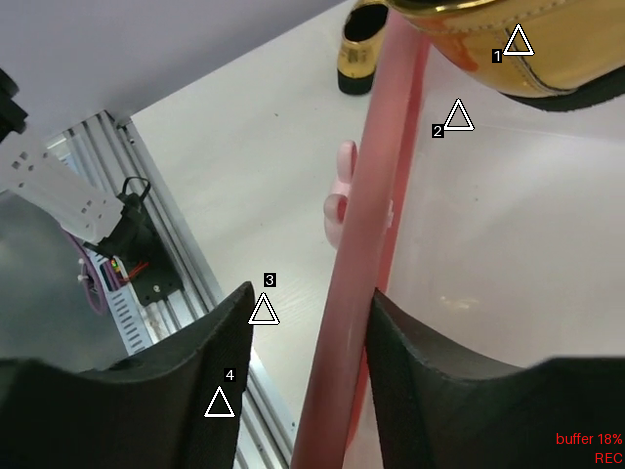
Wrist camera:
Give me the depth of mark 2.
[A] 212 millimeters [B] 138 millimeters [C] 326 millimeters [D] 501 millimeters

C

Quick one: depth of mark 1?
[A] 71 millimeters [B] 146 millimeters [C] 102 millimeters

C

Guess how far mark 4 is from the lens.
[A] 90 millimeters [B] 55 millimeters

A

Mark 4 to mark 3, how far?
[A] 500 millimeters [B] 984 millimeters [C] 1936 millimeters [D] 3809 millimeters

A

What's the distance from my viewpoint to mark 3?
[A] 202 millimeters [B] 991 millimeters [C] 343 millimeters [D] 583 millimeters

D

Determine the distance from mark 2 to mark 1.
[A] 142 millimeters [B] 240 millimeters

B

